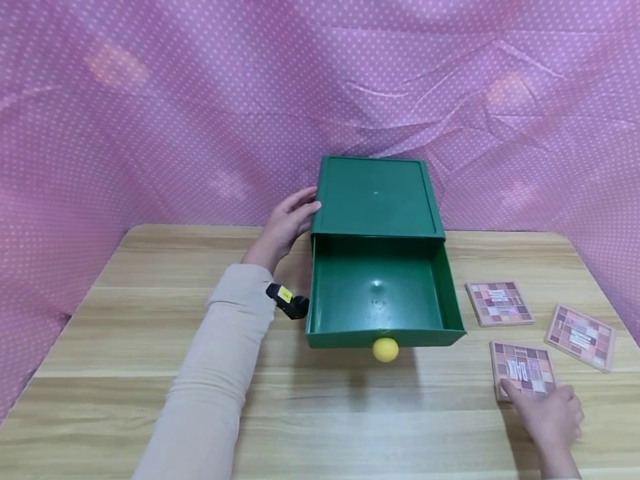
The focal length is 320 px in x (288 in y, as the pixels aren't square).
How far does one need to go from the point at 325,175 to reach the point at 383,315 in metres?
0.262

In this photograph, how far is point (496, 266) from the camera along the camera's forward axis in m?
0.648

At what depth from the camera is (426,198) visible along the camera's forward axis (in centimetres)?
48.4

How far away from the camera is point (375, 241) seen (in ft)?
1.632

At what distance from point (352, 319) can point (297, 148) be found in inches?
14.24

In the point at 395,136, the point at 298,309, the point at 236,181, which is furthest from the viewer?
the point at 236,181

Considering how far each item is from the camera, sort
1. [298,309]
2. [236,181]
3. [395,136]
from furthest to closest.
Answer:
[236,181] → [395,136] → [298,309]

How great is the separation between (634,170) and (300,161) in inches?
23.87

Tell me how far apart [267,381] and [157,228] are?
17.77 inches

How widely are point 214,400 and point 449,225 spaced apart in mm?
608

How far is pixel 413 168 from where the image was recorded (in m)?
0.554

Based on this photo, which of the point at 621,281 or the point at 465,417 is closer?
the point at 465,417

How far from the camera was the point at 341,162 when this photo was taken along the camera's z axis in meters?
0.583

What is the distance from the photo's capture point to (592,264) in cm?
63.4

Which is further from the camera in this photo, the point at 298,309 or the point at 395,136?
the point at 395,136

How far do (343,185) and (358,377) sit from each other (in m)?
0.344

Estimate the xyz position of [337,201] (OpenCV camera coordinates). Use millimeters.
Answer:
(27, -63, 477)

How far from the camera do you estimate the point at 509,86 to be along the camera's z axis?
487 mm

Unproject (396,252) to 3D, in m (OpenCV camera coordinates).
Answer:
(0.118, 0.021, 0.485)

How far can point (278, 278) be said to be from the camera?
63.2cm

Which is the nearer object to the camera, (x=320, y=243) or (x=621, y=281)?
(x=320, y=243)

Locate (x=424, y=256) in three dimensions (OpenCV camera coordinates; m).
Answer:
(0.161, 0.028, 0.477)

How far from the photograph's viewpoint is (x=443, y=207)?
0.680 m
